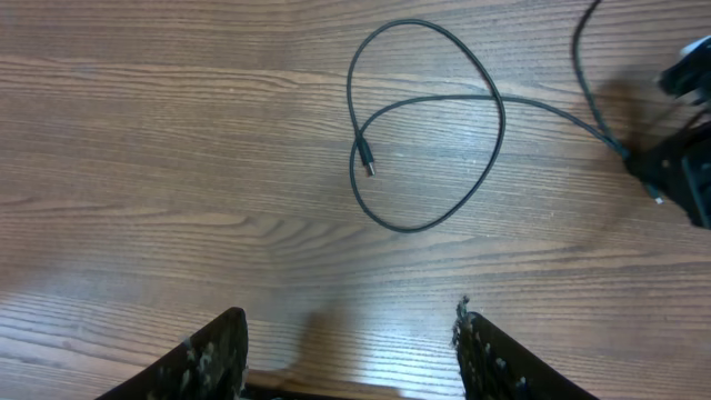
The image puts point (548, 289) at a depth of 0.385m.
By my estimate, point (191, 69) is 0.398m from the camera.
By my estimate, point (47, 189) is 0.429m from the camera.
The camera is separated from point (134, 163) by 0.415m.
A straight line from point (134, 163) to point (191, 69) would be 0.128m long.
